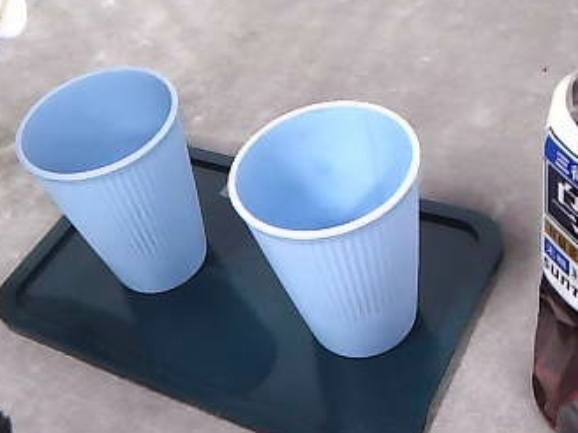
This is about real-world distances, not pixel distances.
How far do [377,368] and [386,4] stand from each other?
0.319 meters

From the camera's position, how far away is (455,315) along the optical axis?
1.298 ft

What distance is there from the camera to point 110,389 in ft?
1.367

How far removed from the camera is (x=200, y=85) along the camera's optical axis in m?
0.584

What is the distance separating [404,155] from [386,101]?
18.7 cm

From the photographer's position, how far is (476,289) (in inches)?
15.85

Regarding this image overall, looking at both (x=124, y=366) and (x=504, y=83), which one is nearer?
(x=124, y=366)

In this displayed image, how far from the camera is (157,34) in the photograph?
2.104 feet

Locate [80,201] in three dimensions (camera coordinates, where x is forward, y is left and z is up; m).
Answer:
(0.386, 0.102, 0.007)

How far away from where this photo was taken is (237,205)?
335 mm

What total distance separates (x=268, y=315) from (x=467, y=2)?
29.5cm

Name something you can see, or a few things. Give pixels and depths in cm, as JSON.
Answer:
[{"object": "tray", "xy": [233, 351], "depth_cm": 41.3}]

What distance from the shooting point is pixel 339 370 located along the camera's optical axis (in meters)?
0.391

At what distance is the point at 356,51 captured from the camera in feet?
1.869

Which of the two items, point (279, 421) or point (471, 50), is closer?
point (279, 421)

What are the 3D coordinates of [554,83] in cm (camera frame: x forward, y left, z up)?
(50.2, -16.6, 8.3)

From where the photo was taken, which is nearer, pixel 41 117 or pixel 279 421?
pixel 279 421

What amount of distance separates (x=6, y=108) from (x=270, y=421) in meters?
0.366
